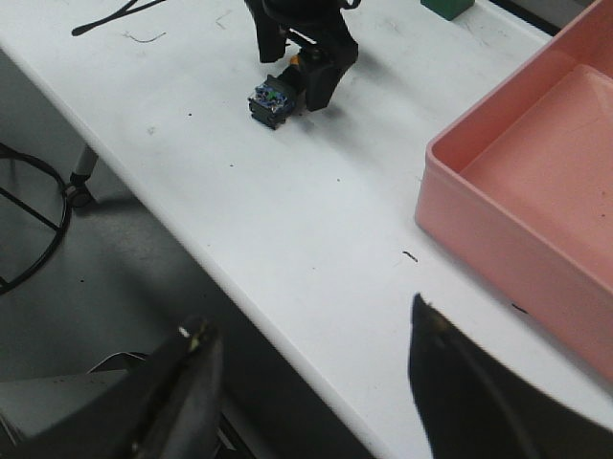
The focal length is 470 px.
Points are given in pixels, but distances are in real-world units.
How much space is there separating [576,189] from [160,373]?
0.465 metres

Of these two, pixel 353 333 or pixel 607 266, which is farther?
pixel 607 266

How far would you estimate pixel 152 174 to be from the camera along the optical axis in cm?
46.0

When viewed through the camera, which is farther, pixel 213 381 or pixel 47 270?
pixel 47 270

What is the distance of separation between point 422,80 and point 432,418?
1.586 ft

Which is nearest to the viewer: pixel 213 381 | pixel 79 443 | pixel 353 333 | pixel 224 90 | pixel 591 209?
pixel 79 443

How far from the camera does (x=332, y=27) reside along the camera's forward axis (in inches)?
15.95

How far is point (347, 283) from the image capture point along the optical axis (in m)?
0.408

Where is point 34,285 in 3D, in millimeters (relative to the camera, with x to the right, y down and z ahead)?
(-666, 166, 1179)

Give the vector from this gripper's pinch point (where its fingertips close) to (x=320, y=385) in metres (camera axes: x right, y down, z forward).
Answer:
(0.010, 0.098, 0.250)

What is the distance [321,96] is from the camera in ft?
1.496

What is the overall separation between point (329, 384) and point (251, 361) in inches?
30.11

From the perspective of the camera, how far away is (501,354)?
0.379m

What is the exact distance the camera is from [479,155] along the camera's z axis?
46.9cm

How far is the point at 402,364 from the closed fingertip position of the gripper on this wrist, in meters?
0.282

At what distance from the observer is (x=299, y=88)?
49.2 cm

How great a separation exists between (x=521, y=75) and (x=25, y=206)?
3.901 ft

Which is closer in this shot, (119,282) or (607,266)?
(607,266)

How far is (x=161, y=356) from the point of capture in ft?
0.298

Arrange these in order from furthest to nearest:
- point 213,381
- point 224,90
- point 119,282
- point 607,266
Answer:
point 119,282
point 224,90
point 607,266
point 213,381

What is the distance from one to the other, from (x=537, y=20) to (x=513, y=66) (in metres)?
0.086

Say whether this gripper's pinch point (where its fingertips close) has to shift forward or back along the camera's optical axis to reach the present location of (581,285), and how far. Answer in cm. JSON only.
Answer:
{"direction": "forward", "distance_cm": 19.8}

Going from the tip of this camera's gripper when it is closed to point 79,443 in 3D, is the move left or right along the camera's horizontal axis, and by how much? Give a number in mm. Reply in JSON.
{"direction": "left", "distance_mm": 34}

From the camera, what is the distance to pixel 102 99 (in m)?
0.505

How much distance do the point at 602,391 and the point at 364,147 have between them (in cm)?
29.0

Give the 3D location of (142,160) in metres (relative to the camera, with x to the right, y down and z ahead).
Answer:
(-0.160, -0.058, 0.468)

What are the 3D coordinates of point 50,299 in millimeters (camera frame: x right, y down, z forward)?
(-618, 199, 1161)
